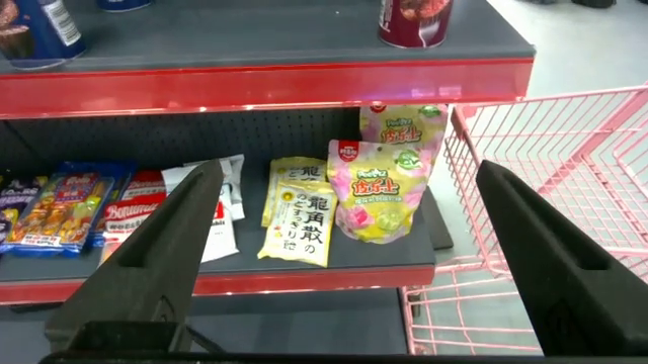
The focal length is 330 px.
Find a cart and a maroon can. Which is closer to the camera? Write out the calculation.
Cart: pixel (585, 151), depth ≈ 71.2 cm
Maroon can: pixel (415, 19), depth ≈ 28.8 cm
Depths: 28.8 < 71.2
Closer to the camera: maroon can
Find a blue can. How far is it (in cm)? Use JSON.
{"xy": [42, 40], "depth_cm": 28.7}
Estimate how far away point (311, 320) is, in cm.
92.3
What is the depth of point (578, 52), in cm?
216.6
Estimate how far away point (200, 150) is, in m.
0.78
